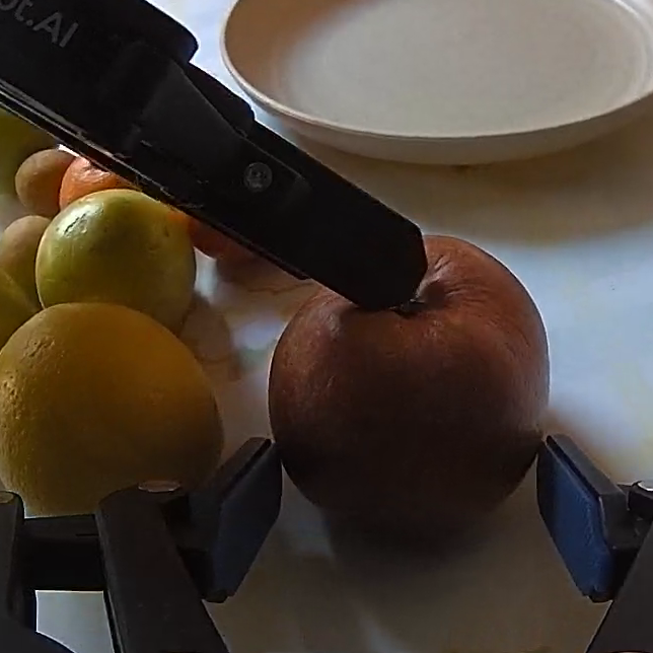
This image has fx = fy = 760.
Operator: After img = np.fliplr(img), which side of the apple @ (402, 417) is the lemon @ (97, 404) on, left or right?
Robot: right
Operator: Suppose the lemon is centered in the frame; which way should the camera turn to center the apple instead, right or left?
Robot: right
